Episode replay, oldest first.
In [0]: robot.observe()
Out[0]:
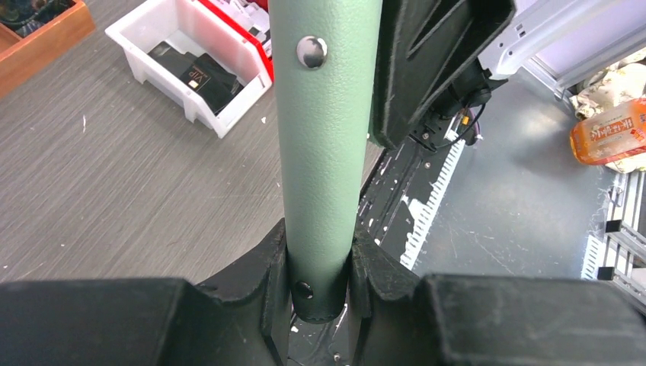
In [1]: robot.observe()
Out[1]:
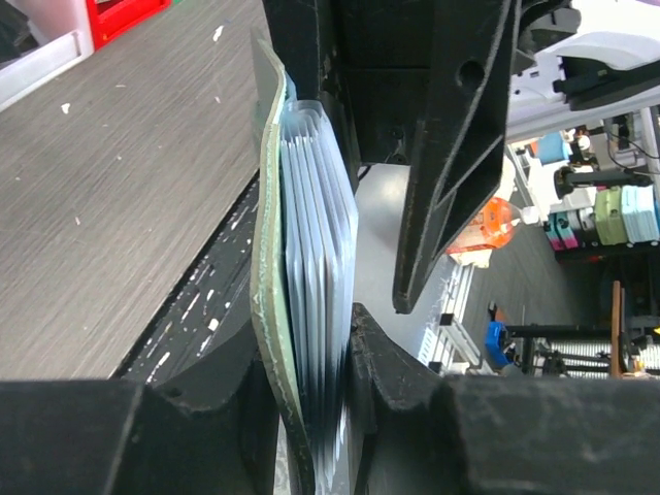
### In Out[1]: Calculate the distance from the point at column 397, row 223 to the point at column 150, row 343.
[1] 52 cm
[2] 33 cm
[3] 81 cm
[1] 52 cm

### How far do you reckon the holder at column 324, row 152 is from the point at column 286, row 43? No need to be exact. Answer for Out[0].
3 cm

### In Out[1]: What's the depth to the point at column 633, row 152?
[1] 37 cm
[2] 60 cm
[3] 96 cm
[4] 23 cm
[3] 96 cm

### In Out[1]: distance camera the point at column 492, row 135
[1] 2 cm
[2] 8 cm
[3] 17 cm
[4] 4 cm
[3] 17 cm

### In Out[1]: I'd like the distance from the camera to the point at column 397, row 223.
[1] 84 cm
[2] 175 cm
[1] 84 cm

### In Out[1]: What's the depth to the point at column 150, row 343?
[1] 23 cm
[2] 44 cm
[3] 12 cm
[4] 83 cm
[2] 44 cm

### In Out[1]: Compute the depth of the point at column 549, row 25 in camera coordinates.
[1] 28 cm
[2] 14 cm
[1] 28 cm

